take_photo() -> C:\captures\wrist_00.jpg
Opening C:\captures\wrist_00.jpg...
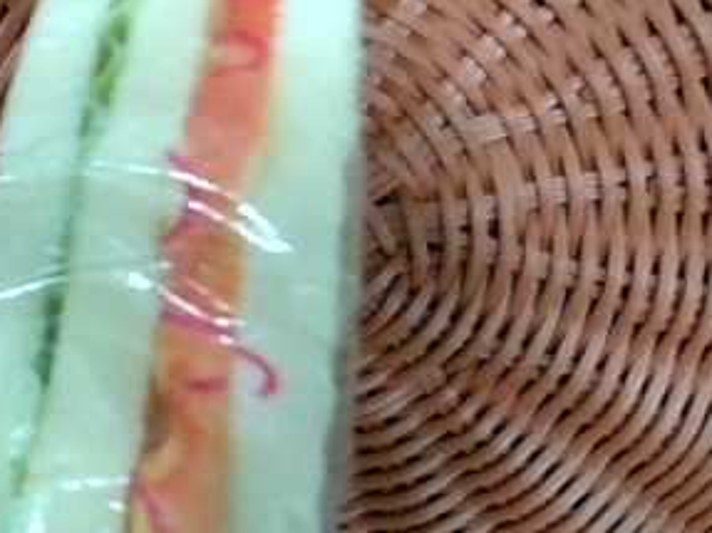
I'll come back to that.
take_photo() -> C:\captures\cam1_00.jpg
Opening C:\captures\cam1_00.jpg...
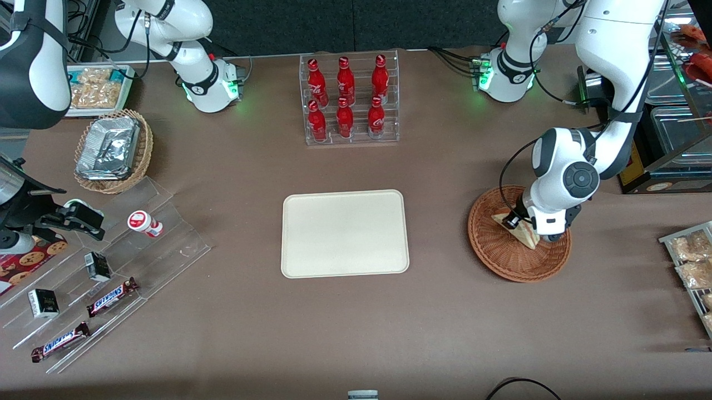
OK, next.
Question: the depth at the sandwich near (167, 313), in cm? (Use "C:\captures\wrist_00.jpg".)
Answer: 11.2 centimeters

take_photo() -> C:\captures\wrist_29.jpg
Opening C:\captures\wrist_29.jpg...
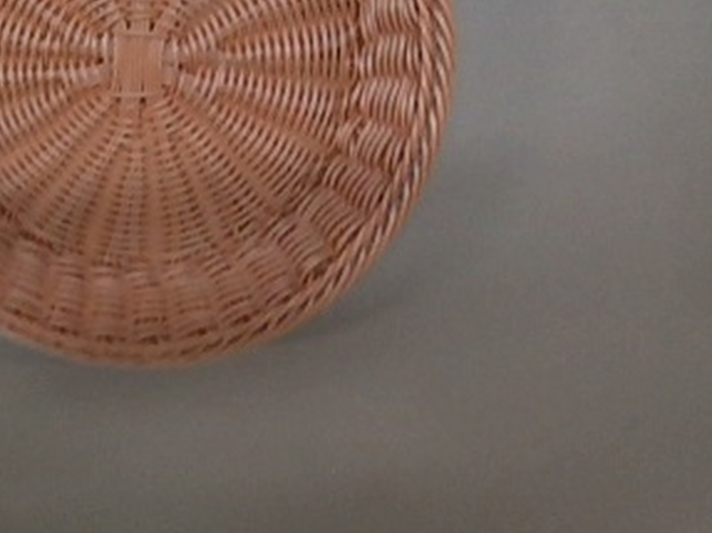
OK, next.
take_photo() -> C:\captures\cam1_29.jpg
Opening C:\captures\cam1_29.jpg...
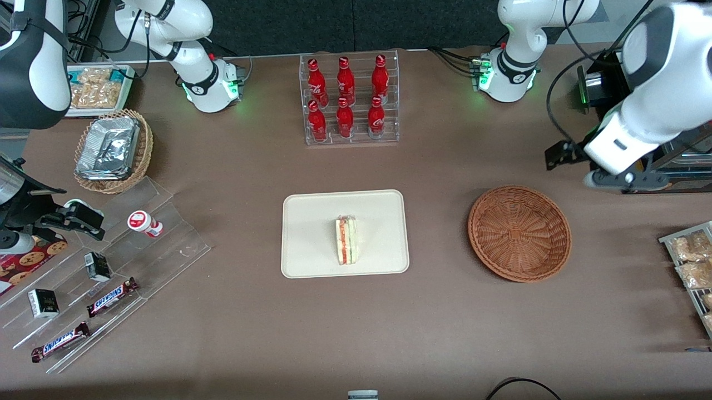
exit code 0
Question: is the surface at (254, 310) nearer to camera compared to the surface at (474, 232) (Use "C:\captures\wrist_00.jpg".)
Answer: Yes

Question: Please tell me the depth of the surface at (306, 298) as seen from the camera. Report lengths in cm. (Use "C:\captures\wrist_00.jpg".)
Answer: 11.7 centimeters

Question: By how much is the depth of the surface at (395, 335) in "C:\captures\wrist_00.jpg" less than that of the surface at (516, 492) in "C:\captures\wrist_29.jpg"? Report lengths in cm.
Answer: 40.1 centimeters

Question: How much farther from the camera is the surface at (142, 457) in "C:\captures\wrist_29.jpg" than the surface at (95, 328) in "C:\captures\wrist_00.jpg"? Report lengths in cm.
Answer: 43.4 centimeters

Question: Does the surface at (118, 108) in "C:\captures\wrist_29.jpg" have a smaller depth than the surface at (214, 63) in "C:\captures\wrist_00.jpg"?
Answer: No

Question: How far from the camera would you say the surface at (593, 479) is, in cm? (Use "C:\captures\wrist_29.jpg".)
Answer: 60.0 centimeters

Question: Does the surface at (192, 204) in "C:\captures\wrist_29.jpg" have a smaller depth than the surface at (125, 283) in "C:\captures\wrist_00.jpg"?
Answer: No

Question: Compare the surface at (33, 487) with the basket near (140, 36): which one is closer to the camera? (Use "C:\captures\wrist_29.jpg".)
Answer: The basket near (140, 36)

